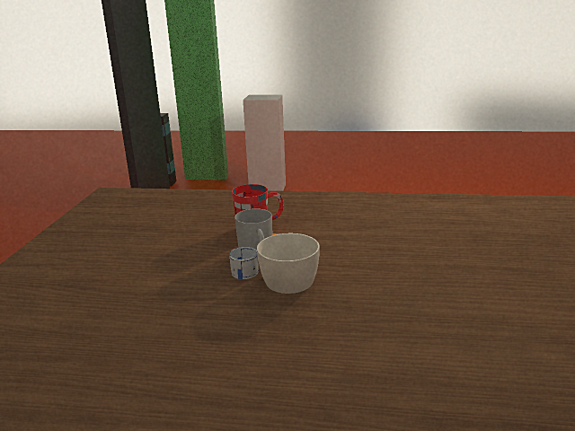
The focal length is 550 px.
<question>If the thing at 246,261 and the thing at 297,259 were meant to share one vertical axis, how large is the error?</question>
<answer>approx. 9.5 cm</answer>
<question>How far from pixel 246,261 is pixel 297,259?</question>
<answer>approx. 10.4 cm</answer>
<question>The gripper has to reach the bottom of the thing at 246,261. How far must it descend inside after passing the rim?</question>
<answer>approx. 3.7 cm</answer>
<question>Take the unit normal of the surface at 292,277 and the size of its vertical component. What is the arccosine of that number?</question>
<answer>approx. 81°</answer>
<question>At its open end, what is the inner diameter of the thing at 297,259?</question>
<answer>approx. 11.0 cm</answer>
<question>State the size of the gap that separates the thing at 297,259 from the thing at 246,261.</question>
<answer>approx. 1.2 cm</answer>
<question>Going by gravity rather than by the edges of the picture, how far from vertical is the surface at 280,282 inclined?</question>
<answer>approx. 13°</answer>
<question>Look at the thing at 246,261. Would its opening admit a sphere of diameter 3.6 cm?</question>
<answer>yes</answer>
